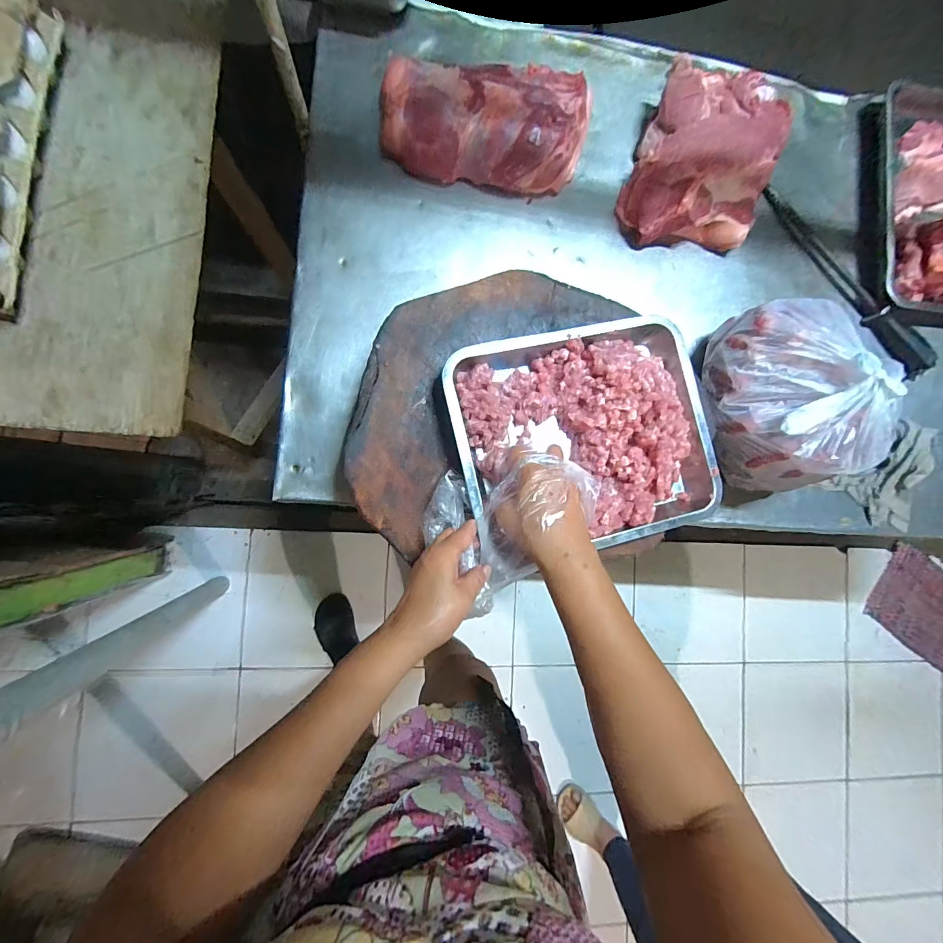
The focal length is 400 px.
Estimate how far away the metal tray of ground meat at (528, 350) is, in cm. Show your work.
Edges: (461, 467), (703, 409)
Actual size ≈ 29.0 cm
Size in the image = √((703 - 461)² + (467 - 409)²) = 249 px
Distance from the camera = focal length · actual size / size in the image = 400 · 29.0 / 249 = 46.6 cm
